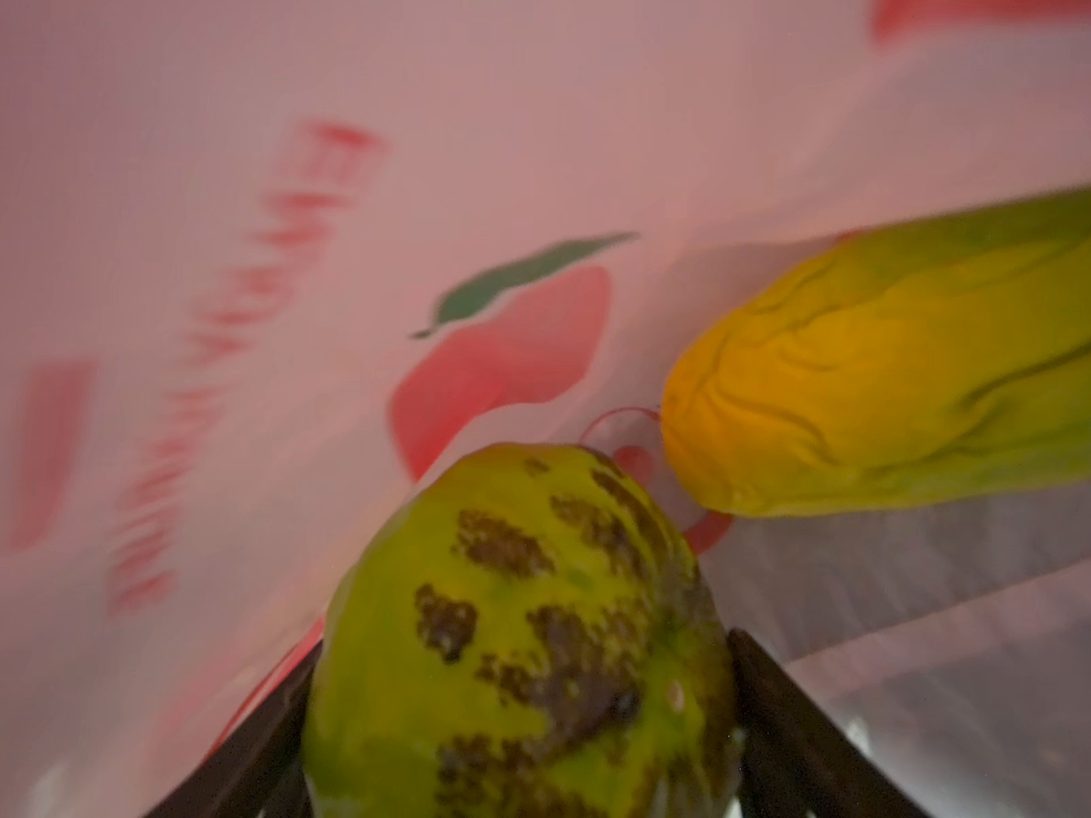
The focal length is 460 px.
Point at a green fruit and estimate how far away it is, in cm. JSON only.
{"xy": [522, 683], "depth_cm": 6.1}
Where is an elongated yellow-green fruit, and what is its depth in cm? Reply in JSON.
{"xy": [967, 356], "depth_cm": 6.5}
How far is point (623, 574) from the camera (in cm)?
7.1
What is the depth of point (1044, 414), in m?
0.063
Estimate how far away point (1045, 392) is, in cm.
6.2
